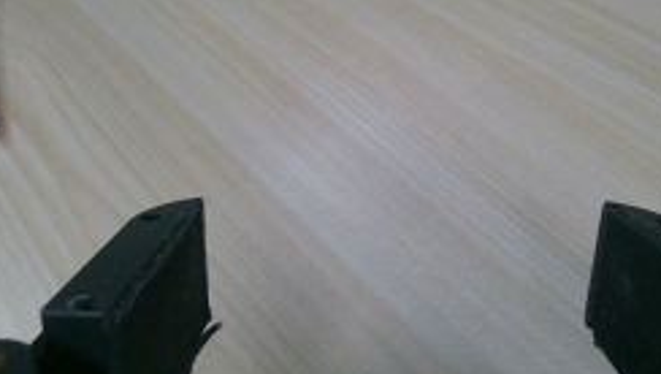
Which is closer to where the photo was taken from, pixel 136,4 or pixel 532,299? pixel 532,299
Camera-to-pixel 274,104 range? Report lengths in centimeters. Digits only. 17.4
Which is closer to where the photo was taken from, pixel 345,90 or pixel 619,239? pixel 619,239
distance from camera to pixel 109,33? Report lengths in centimeters. Digits only. 19.6
Would you say pixel 597,107 sits under 20 centimeters away from the camera? Write 1 for yes and 0 for no. 1
